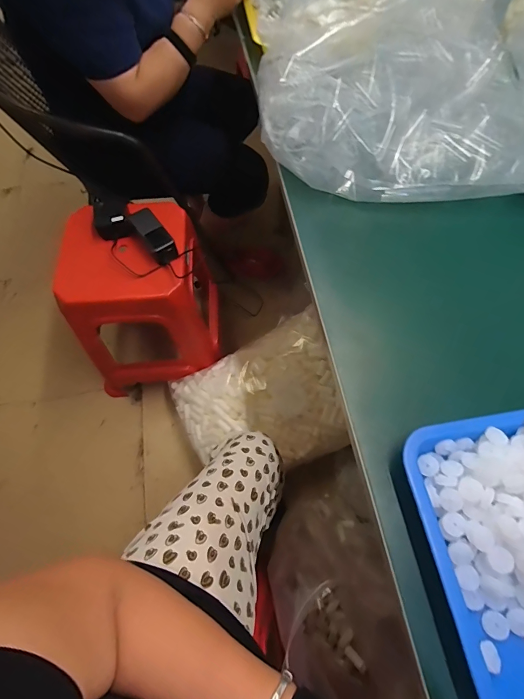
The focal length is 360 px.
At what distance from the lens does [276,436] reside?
929 mm

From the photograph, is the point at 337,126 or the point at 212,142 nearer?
the point at 337,126

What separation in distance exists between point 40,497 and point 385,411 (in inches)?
41.04

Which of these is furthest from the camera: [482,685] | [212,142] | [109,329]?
[109,329]

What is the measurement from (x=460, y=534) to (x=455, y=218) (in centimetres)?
45.3

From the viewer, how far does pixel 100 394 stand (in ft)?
4.051

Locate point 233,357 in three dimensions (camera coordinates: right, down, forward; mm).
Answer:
(-79, 22, 1018)

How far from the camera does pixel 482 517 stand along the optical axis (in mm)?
344

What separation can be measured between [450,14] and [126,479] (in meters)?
1.321

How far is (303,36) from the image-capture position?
61.3 cm

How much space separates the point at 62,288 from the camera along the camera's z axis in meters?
0.854

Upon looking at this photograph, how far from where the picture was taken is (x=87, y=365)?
1231mm

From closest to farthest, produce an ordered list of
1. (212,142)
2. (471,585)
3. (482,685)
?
(482,685) < (471,585) < (212,142)

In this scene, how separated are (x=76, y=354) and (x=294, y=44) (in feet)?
3.440

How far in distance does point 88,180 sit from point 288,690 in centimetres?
119.6

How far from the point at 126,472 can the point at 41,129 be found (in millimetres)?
1018

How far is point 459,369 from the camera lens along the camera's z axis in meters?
0.591

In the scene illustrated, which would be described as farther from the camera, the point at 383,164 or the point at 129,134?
the point at 129,134

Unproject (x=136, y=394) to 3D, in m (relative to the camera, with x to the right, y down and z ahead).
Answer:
(-0.421, 0.151, 1.215)

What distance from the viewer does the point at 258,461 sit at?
645 millimetres

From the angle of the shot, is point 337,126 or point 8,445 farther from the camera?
point 8,445

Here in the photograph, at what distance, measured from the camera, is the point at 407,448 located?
0.368 metres

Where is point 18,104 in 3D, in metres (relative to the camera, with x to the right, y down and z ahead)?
(-0.648, -0.651, 0.965)
